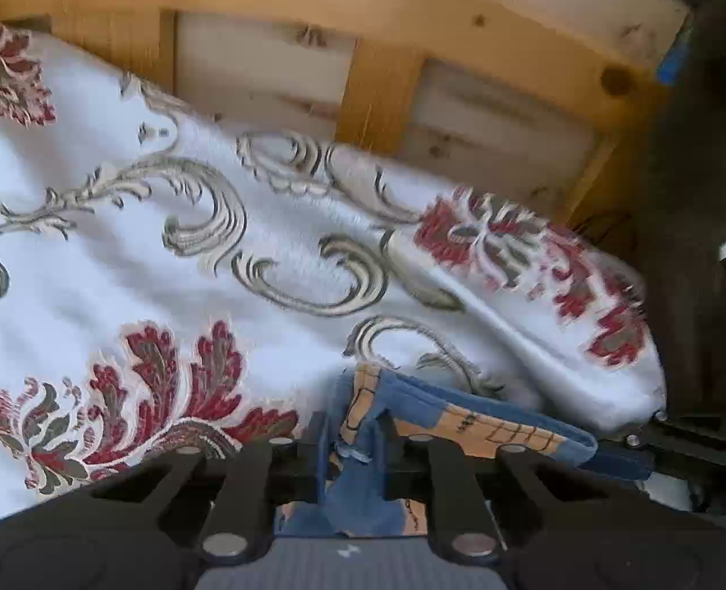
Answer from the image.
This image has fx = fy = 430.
Which object has the greater depth, the patterned bedspread at (127, 242) or the point at (347, 86)?
=> point at (347, 86)
I need the depth offset of the wooden headboard at (379, 93) relative to the point at (257, 287), please. [m] Digits only.
=> 0.071
Give the depth of the point at (552, 528) relative to the camera. [m] Digits only.
=> 0.059
How far away from the viewer does the point at (110, 454) sit in m? Digits only.
=> 0.152
Guess how far the point at (115, 45) is from the lens. [m] Digits only.
=> 0.251
Between the patterned bedspread at (127, 242) and the wooden headboard at (379, 93), what's the distance in m? Digits only.
=> 0.187
